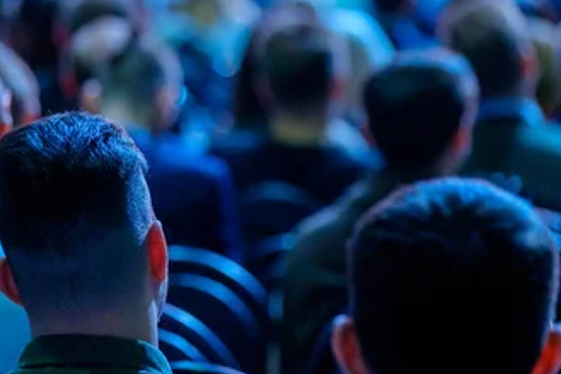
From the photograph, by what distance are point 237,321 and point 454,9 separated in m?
4.39

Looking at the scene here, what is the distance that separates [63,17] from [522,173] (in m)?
3.49

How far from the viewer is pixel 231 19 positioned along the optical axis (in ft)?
44.9

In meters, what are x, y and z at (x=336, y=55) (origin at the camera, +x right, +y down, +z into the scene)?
(0.19, -0.45, 7.85)

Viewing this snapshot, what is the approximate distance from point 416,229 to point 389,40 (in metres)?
10.5

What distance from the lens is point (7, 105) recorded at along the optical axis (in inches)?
199

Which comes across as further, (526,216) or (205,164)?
(205,164)

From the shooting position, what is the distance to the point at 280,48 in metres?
7.80

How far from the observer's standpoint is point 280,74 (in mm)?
7730

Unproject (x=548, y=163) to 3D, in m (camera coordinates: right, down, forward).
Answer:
(0.83, -0.07, 7.13)

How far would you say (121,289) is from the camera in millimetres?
3236

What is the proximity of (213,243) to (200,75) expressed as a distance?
536 centimetres

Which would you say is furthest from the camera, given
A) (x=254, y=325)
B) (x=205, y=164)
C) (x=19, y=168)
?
(x=205, y=164)

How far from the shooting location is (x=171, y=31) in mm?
12475

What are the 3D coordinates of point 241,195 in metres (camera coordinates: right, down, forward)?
(-0.13, 0.03, 7.67)

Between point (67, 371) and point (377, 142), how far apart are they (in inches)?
113

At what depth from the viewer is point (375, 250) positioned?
2599mm

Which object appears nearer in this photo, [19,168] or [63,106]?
[19,168]

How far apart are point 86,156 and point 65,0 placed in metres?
7.48

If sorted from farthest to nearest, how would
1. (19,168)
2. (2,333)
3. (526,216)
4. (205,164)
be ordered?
(205,164) → (2,333) → (19,168) → (526,216)

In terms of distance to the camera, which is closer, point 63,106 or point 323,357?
point 323,357

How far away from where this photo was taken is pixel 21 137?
10.8ft

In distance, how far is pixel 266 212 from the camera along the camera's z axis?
22.6 ft
